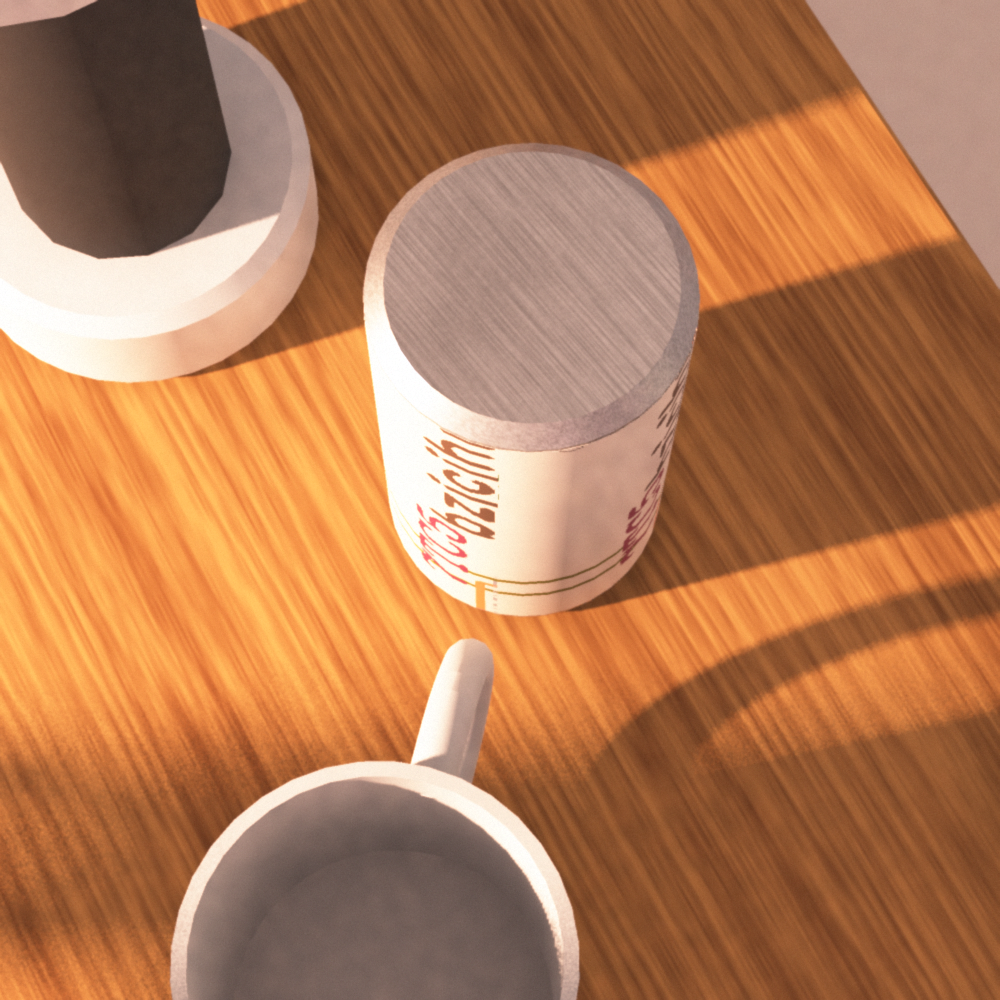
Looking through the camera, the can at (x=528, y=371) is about 42.7 centimeters away.
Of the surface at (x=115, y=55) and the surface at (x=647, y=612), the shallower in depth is the surface at (x=115, y=55).
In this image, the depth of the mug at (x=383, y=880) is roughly 51.3 centimeters.
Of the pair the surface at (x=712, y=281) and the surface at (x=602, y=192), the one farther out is the surface at (x=712, y=281).
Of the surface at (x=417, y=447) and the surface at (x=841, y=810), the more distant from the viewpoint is the surface at (x=841, y=810).
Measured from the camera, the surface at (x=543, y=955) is 50.7 centimeters away.
